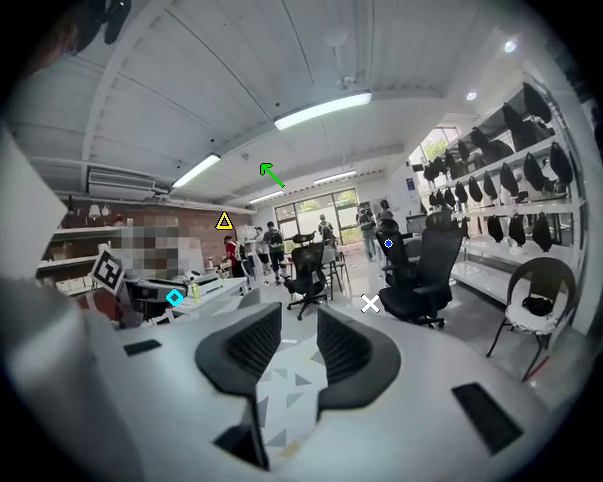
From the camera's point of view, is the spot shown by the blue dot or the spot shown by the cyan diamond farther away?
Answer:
The spot shown by the blue dot.
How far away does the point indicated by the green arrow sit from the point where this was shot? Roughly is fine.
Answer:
10 feet.
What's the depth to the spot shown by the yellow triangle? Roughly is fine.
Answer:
15 feet.
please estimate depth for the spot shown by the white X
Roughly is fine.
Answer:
6 feet.
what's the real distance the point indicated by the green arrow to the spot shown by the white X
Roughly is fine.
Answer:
11 feet.
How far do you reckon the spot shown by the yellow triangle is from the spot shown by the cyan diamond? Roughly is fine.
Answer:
17 feet.
